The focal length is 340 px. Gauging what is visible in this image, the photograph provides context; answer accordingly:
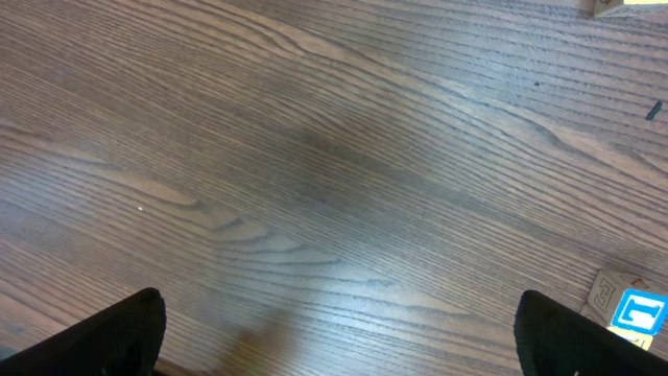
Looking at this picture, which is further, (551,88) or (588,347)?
(551,88)

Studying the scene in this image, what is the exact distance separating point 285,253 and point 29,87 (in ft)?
0.894

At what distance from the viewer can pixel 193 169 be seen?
29.4 centimetres

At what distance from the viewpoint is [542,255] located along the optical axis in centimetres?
26.5

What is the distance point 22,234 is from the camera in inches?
13.42

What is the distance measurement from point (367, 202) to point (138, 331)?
21.0 centimetres

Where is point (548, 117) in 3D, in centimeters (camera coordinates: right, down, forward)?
(15.2, -5.1, 24.1)

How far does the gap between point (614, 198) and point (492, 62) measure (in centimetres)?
13.5

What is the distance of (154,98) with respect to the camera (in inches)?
11.17

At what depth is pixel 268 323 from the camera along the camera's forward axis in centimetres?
32.0

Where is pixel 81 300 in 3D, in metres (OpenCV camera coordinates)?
(-0.266, 0.116, 0.350)

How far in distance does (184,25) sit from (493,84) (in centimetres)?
24.0

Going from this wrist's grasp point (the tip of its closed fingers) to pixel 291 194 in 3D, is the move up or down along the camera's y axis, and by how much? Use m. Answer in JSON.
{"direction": "up", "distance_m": 0.029}

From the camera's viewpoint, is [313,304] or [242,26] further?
[313,304]

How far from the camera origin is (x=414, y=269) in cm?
28.4

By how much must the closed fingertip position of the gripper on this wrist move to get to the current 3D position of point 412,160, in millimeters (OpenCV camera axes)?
(60, -56, 168)

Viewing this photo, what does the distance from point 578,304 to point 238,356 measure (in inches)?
12.14

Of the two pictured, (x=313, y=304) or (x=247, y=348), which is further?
(x=247, y=348)

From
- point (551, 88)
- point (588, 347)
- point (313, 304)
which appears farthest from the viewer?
point (313, 304)

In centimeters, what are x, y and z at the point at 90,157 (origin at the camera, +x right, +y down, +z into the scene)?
(-22.5, -2.9, 30.7)

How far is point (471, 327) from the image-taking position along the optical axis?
0.947 ft

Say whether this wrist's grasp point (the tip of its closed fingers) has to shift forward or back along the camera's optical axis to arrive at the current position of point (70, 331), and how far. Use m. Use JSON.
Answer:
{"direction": "back", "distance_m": 0.027}

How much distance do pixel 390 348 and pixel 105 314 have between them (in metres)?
0.277

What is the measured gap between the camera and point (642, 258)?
0.832 feet

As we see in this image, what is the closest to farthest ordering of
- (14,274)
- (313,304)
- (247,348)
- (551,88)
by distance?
(551,88), (313,304), (247,348), (14,274)

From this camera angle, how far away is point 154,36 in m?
0.271

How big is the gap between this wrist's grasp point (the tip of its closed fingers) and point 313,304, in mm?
225
